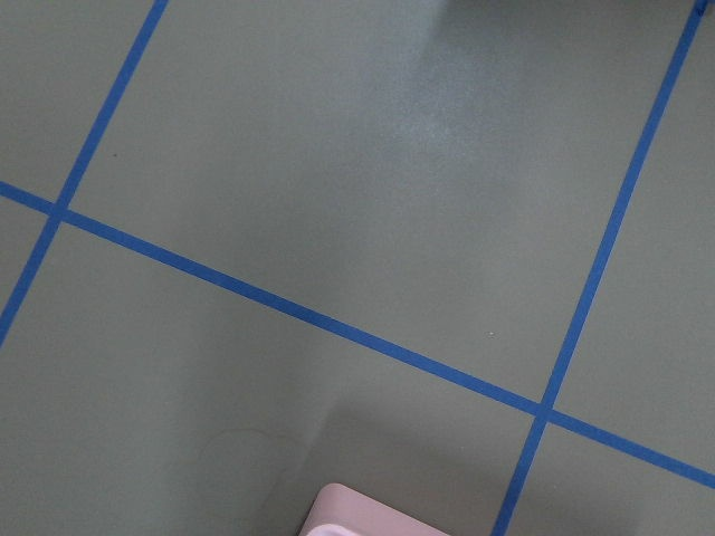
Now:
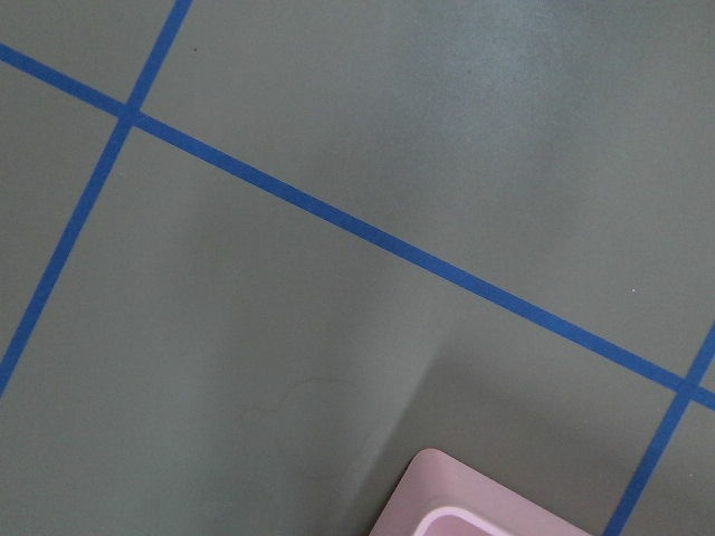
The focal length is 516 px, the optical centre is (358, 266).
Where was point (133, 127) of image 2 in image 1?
[62, 223]
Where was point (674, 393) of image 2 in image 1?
[533, 417]
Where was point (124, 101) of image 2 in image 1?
[53, 200]
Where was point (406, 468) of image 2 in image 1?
[313, 503]
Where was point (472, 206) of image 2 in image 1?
[354, 272]
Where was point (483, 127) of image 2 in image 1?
[359, 208]
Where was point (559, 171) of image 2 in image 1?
[423, 240]
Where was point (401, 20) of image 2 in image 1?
[287, 125]
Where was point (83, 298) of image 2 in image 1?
[18, 374]
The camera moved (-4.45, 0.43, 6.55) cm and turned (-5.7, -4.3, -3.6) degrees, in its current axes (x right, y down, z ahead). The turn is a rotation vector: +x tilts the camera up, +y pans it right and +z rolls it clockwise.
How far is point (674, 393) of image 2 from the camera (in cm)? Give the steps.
Match in image 1: (533, 417)
Lens distortion: small
Corrected for the turn = (533, 417) rotated by (5.7, 4.3, 3.6) degrees = (564, 378)
Parallax in x = 564 − 674 = -110 px
Pixels from centre = 564 − 358 = 206 px
Depth = (focal length × move right − pixels from centre × move ahead) / parallax = (516 × (-4.45) − 206 × 6.55) / (-110) = (-2296.2 − 1349.3) / (-110) = -3645.5 / (-110) = 33.1 cm
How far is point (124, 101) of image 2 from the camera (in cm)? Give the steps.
Match in image 1: (53, 200)
Lens distortion: small
Corrected for the turn = (53, 200) rotated by (5.7, 4.3, 3.6) degrees = (104, 133)
Parallax in y = 133 − 101 = 32 px
Pixels from centre = 133 − 266 = -133 px
Depth = (focal length × move down − pixels from centre × move ahead) / parallax = (516 × 0.43 − (-133) × 6.55) / 32 = (221.88 − (-871.15)) / 32 = 1093.03 / 32 = 34.2 cm
